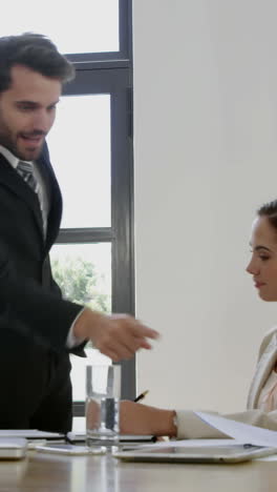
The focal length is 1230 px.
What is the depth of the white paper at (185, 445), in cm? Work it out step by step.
Opposite edges: (131, 446), (239, 443)
Actual span ~ 17.2 cm
Span in pixels = sqrt((239 - 131)**2 + (446 - 443)**2) = 108 px
Distance = focal length * actual span / span in pixels = 1230 * 17.2 / 108 = 195.9 cm
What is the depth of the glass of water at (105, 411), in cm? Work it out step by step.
Opposite edges: (103, 364), (102, 446)
Actual span ~ 13.6 cm
Span in pixels = sqrt((103 - 102)**2 + (446 - 364)**2) = 82 px
Distance = focal length * actual span / span in pixels = 1230 * 13.6 / 82 = 204.0 cm
